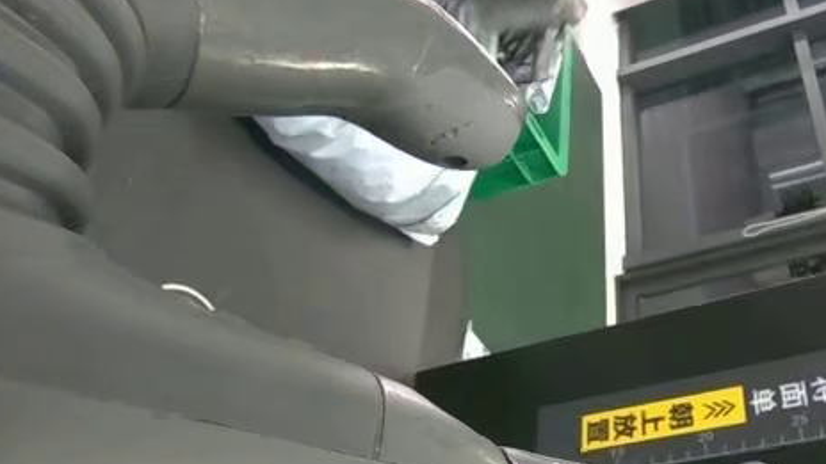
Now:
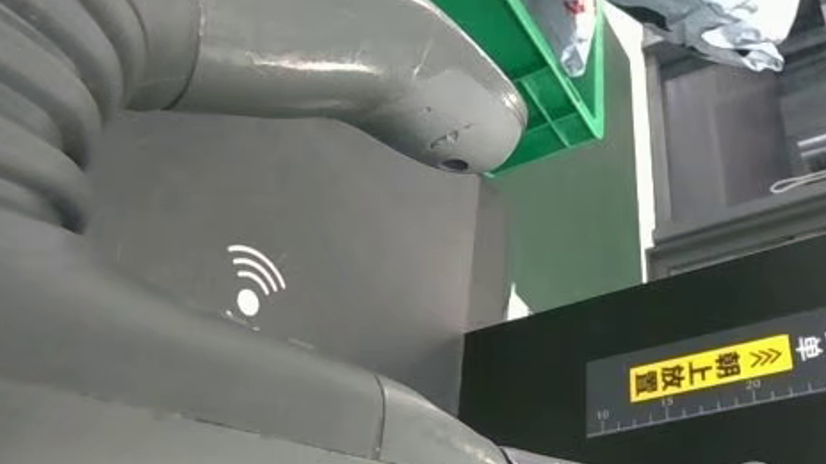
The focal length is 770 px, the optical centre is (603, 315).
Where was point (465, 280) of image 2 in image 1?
[420, 317]
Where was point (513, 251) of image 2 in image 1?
[472, 288]
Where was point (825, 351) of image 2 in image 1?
[779, 404]
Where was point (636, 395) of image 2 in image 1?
[587, 444]
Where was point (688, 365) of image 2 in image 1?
[641, 414]
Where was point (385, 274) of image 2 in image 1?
[334, 312]
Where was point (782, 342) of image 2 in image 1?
[736, 394]
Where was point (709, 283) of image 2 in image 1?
[666, 330]
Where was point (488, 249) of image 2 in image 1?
[446, 285]
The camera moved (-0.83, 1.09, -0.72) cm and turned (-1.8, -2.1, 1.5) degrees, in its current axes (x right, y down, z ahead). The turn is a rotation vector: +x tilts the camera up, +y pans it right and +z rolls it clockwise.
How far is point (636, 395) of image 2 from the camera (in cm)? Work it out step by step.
Same point in image 1: (587, 444)
Lens distortion: small
Corrected for the turn = (587, 444) rotated by (1.8, 2.1, -1.5) degrees = (618, 419)
Shift in y = 419 - 395 = 24 px
Pixels from centre = 419 - 315 = 104 px
Depth = (focal length × move down - pixels from centre × move ahead) / shift = (770 × 1.09 - 104 × (-0.72)) / 24 = (839.3 - (-74.88)) / 24 = 914.18 / 24 = 38.1 cm
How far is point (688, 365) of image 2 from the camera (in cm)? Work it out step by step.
Same point in image 1: (641, 414)
Lens distortion: small
Corrected for the turn = (641, 414) rotated by (1.8, 2.1, -1.5) degrees = (671, 388)
Shift in y = 388 - 365 = 23 px
Pixels from centre = 388 - 315 = 73 px
Depth = (focal length × move down - pixels from centre × move ahead) / shift = (770 × 1.09 - 73 × (-0.72)) / 23 = (839.3 - (-52.56)) / 23 = 891.86 / 23 = 38.8 cm
